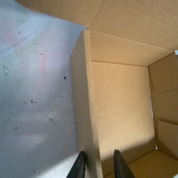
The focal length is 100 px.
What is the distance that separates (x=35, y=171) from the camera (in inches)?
3.91

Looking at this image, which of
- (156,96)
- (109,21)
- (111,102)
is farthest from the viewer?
(156,96)

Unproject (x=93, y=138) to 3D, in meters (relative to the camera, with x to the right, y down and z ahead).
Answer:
(0.004, 0.034, 0.073)

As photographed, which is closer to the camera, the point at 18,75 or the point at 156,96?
the point at 18,75

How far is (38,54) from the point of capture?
0.118 meters

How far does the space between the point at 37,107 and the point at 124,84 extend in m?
0.126

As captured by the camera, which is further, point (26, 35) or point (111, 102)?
point (111, 102)

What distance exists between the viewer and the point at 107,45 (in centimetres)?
10.8

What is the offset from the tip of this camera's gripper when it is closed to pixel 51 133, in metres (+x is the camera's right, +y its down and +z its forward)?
(-0.051, -0.012, 0.019)

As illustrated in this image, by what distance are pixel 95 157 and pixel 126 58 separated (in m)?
0.127

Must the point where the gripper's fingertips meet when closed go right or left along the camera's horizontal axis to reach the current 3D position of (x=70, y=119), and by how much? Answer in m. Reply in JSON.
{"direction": "left", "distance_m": 0.032}

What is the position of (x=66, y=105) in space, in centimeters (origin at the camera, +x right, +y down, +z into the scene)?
(-2.6, 1.9, 12.0)

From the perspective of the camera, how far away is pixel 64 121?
0.383 feet

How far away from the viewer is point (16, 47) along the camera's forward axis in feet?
0.367

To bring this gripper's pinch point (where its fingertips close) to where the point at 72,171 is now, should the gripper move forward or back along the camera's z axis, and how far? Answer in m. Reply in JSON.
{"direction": "back", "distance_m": 0.024}

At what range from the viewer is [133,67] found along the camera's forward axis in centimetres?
17.4

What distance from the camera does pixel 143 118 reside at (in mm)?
169

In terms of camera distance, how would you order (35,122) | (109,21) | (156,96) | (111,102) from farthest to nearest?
(156,96) > (111,102) > (35,122) > (109,21)

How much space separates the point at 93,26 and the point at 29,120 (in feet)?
0.328

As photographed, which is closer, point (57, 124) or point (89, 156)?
point (89, 156)

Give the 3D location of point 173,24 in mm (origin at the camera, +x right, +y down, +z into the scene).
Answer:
(74, -53, 83)

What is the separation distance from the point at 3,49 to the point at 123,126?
0.169m

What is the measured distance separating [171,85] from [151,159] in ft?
0.394

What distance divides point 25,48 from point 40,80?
0.034m

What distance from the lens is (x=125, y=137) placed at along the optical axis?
5.81 inches

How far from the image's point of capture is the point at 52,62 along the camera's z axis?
4.82 inches

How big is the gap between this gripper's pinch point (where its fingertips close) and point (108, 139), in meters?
0.048
